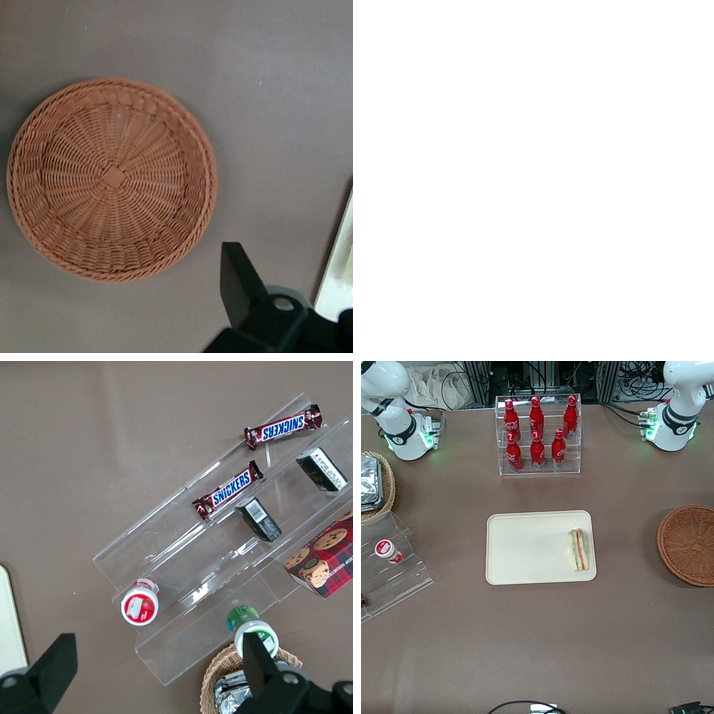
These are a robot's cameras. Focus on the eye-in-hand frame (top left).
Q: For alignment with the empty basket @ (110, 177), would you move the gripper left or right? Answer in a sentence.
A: With the gripper as reference, the empty basket @ (110, 177) sits to the left.
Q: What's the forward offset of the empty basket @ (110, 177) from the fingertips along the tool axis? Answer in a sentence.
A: The forward distance from the fingertips along the gripper's pointing direction to the empty basket @ (110, 177) is 39.9cm.
